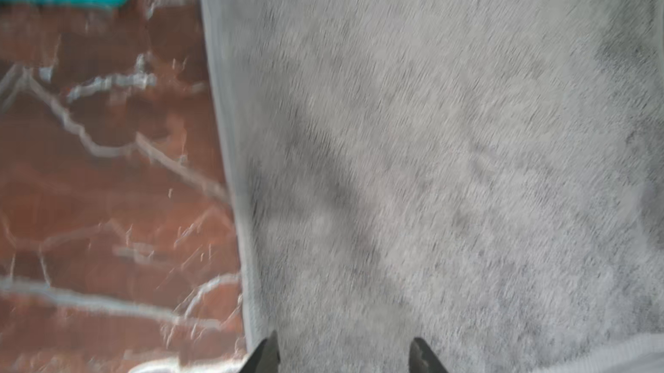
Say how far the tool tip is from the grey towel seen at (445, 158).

approx 17.9 centimetres

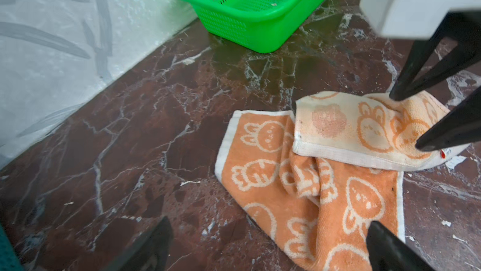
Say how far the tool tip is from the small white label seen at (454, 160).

approx 27.4 centimetres

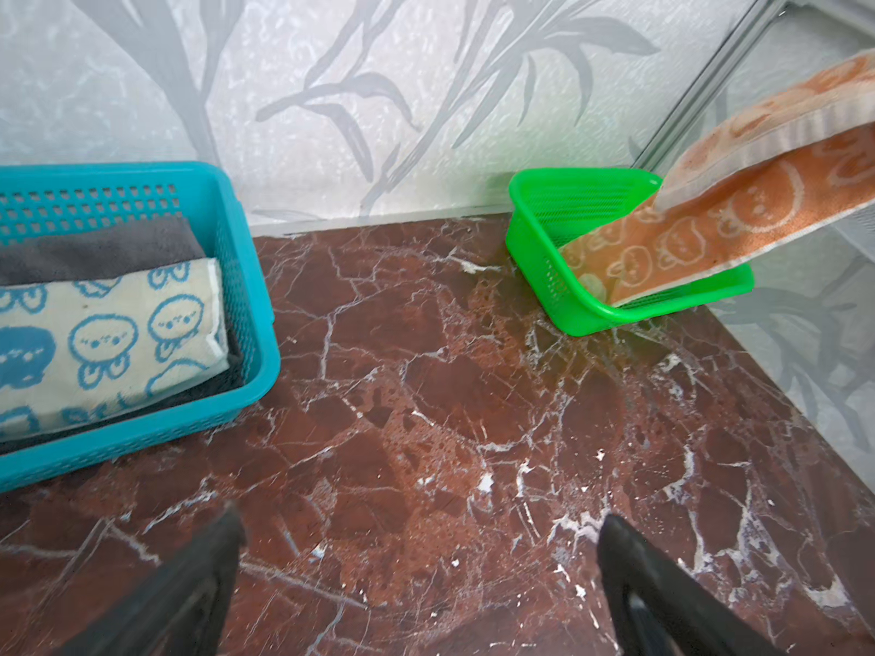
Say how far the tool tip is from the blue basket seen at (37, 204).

approx 44.8 centimetres

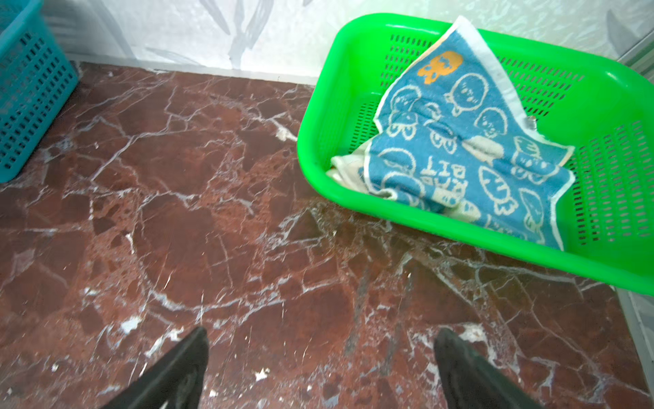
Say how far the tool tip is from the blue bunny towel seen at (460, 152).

approx 30.5 centimetres

